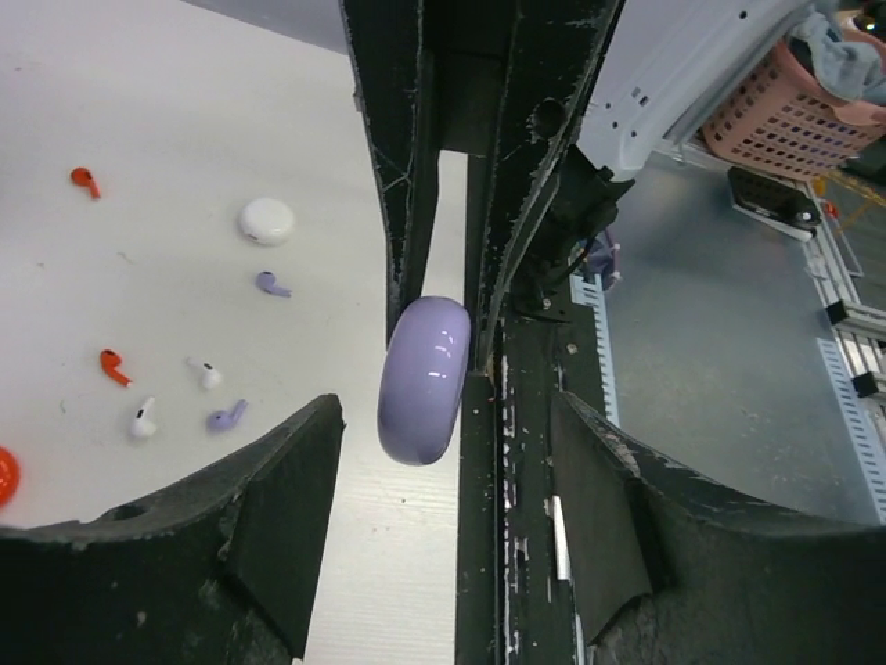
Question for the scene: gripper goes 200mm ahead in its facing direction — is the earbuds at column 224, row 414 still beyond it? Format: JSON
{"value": false}
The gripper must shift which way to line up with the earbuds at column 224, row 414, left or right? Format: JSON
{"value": "left"}
